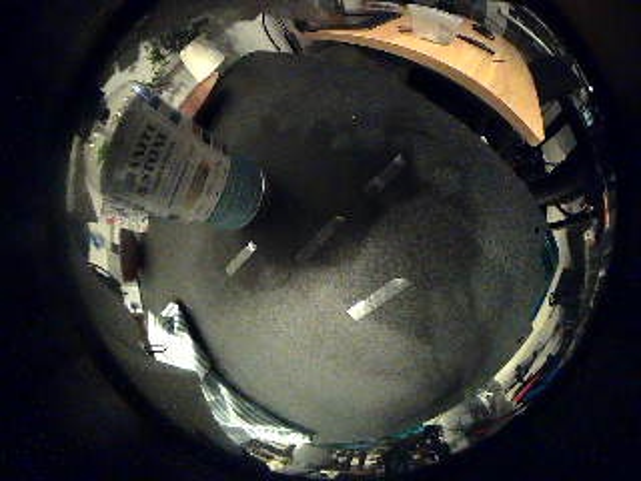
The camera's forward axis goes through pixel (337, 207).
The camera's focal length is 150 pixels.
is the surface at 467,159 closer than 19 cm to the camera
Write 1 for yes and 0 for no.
1
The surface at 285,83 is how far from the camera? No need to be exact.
18 cm
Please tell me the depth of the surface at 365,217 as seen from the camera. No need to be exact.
11 cm
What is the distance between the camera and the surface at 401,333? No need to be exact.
9 cm
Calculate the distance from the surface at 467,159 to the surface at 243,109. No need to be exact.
29 cm
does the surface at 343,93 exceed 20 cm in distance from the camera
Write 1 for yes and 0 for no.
0
